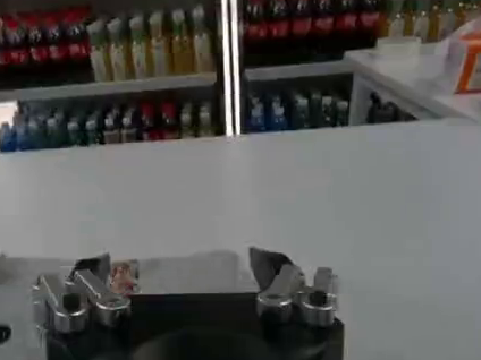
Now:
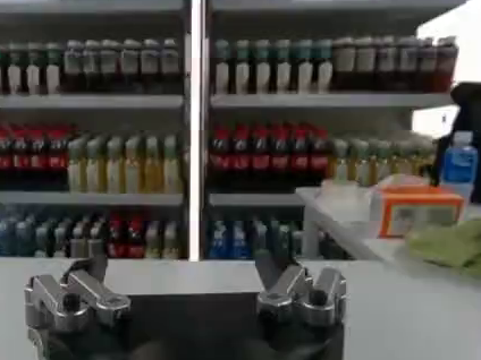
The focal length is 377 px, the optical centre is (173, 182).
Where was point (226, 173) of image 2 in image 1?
[263, 43]
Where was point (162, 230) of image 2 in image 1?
[197, 112]
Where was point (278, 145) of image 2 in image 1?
[322, 4]
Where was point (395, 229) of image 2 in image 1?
[476, 82]
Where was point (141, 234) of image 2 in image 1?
[175, 119]
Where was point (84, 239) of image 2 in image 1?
[117, 130]
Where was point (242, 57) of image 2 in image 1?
out of view
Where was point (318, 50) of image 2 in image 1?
out of view
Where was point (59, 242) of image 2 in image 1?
[92, 135]
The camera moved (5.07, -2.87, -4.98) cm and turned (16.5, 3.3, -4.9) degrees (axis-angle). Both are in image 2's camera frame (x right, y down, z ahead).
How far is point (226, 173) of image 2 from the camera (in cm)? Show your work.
In image 1: (263, 43)
Lens distortion: small
Corrected for the turn = (263, 43) rotated by (-16.5, -3.3, 4.9) degrees = (242, 165)
Shift in x = 242 - 226 = 16 px
Pixels from centre = 242 - 173 = 69 px
Depth = (focal length * move right - pixels from centre * move ahead) / shift = (377 * 5.07 - 69 * (-4.98)) / 16 = (1911.39 - (-343.62)) / 16 = 2255.01 / 16 = 140.9 cm
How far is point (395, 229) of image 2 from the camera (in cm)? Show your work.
In image 1: (476, 82)
Lens distortion: small
Corrected for the turn = (476, 82) rotated by (-16.5, -3.3, 4.9) degrees = (438, 218)
Shift in x = 438 - 395 = 43 px
Pixels from centre = 438 - 173 = 265 px
Depth = (focal length * move right - pixels from centre * move ahead) / shift = (377 * 5.07 - 265 * (-4.98)) / 43 = (1911.39 - (-1319.7)) / 43 = 3231.09 / 43 = 75.1 cm
